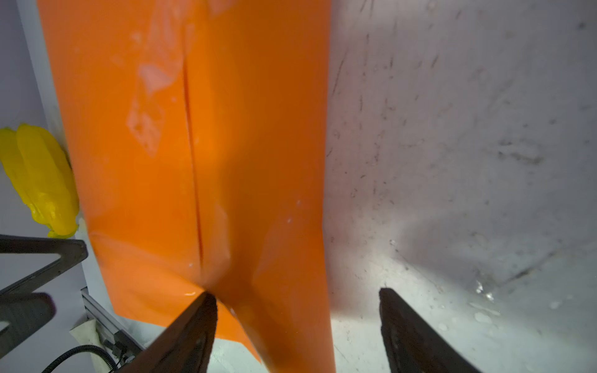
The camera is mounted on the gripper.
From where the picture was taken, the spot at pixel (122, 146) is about 8.1 cm away.
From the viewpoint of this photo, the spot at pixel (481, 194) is 9.0 cm away.
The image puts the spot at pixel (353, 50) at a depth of 10.6 cm.
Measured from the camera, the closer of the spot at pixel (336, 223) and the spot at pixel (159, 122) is the spot at pixel (159, 122).
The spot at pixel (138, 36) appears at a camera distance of 6.4 cm.
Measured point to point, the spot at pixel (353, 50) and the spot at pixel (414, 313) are 11.2 cm apart.
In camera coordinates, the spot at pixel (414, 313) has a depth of 7.6 cm.
